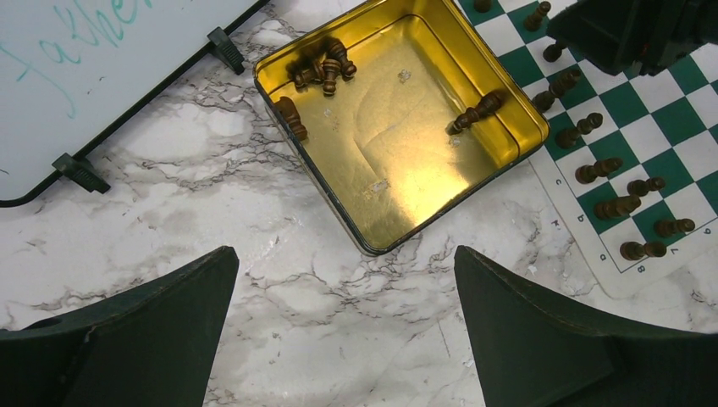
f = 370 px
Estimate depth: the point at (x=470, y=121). Approx. 32.0 cm.
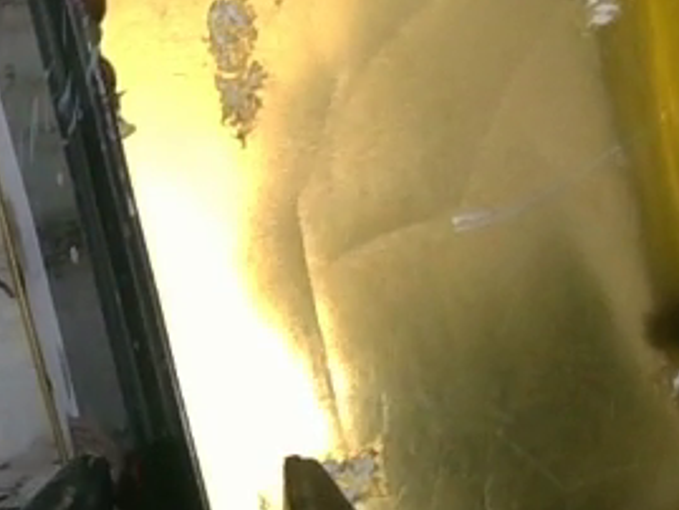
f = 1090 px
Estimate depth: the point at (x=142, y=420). Approx. 12.7 cm.
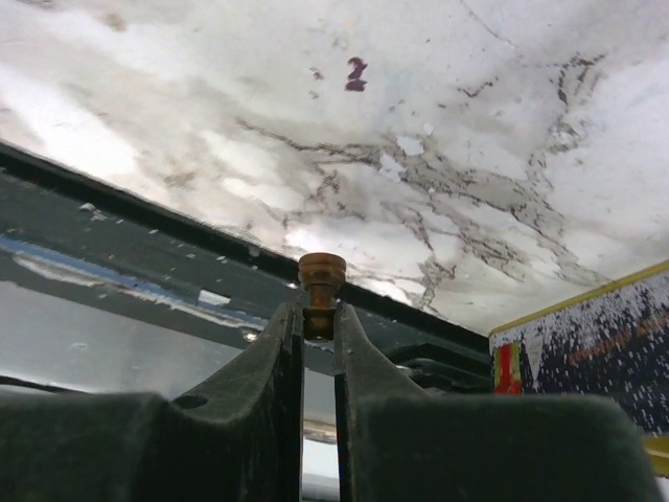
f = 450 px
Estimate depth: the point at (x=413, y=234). Approx. 16.1 cm.
